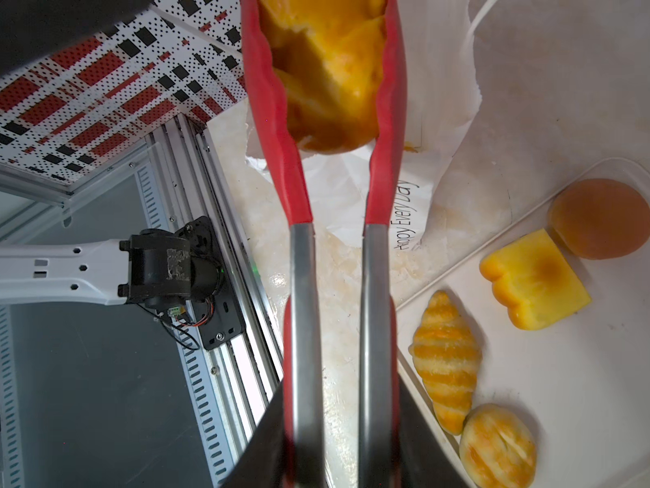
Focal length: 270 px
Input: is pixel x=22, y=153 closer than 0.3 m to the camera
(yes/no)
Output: no
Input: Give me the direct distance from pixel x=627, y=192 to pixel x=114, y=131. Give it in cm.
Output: about 78.5 cm
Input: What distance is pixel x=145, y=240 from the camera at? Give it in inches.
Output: about 12.7 in
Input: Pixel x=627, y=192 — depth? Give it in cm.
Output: about 29.5 cm
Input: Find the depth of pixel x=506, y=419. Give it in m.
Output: about 0.295 m
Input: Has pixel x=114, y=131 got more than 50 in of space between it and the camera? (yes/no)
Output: no
